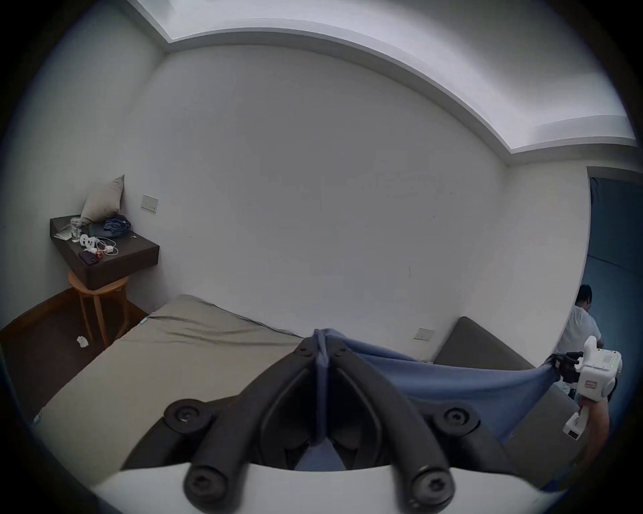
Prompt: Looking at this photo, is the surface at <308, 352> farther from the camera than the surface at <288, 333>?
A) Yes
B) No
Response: B) No

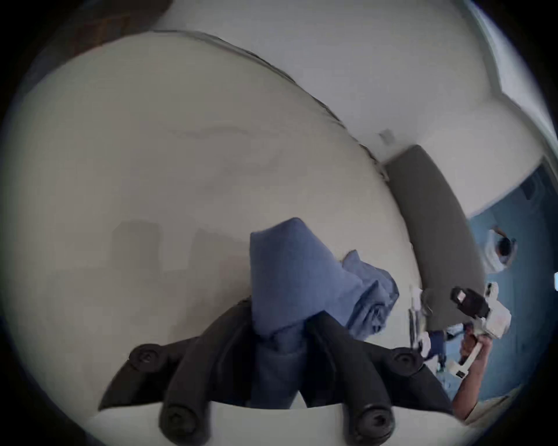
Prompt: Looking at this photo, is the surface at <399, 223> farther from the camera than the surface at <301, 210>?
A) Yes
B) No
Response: A) Yes

